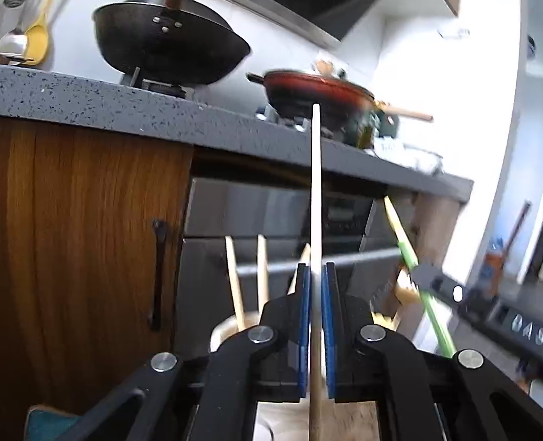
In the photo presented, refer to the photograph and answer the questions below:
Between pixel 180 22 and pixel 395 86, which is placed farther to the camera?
pixel 395 86

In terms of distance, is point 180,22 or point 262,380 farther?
point 180,22

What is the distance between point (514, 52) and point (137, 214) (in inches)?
51.47

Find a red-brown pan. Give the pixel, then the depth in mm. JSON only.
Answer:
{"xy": [319, 88], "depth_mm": 695}

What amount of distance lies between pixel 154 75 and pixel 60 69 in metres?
0.376

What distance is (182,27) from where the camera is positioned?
1.382 feet

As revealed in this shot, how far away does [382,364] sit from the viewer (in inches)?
2.78

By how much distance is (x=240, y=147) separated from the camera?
0.351m

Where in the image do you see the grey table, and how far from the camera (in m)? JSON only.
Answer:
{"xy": [65, 95], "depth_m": 0.217}

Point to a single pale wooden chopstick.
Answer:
(314, 191)

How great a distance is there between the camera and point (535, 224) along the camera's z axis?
8.117ft

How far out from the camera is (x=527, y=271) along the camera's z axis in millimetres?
2815

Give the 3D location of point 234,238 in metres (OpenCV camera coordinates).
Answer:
(-0.051, 0.025, 0.426)

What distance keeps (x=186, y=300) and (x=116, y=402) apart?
0.365m

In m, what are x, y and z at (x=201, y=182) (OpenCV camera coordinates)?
(-0.085, -0.044, 0.368)

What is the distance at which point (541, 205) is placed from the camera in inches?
95.21

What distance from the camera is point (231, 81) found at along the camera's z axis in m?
0.915

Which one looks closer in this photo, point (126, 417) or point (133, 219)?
point (126, 417)

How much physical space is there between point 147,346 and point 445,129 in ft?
3.961

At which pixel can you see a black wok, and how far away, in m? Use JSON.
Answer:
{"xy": [170, 41], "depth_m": 0.437}

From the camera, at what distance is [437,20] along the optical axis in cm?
102.3
